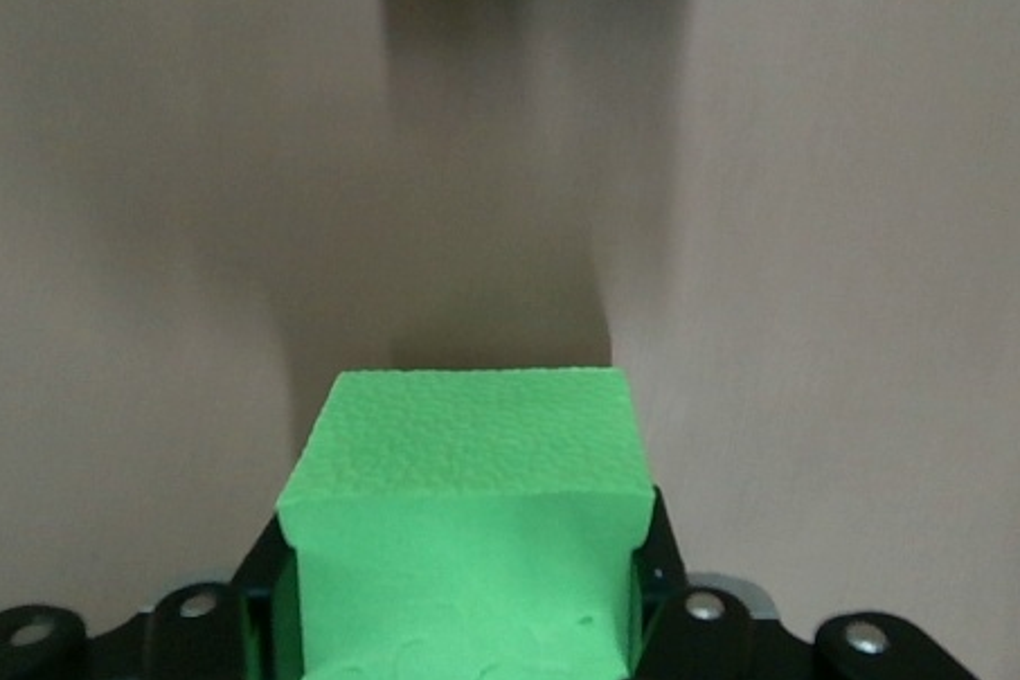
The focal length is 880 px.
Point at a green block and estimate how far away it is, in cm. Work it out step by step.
Position in the image: (464, 512)
Opposite edges: (298, 565), (629, 565)
Span in pixels = 629 − 298 = 331 px
True span ≈ 4.8 cm
Depth = focal length × true span / span in pixels = 880 × 4.8 / 331 = 12.8 cm
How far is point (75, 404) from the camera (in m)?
0.193
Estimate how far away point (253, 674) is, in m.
0.100
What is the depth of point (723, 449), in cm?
19.9
